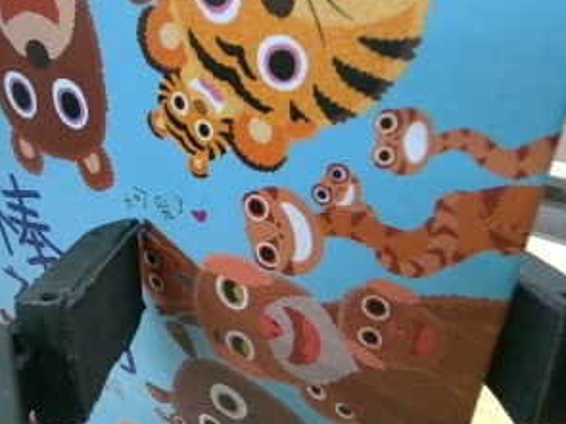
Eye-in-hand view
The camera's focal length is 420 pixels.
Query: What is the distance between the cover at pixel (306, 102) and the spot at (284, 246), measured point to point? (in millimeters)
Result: 26 millimeters
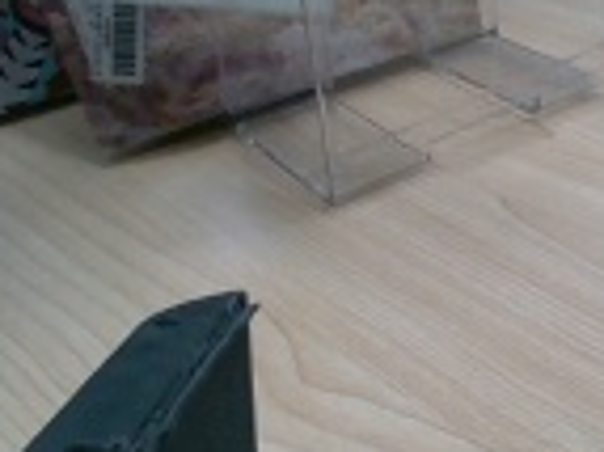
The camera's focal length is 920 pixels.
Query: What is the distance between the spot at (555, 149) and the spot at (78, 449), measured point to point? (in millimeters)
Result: 307 millimeters
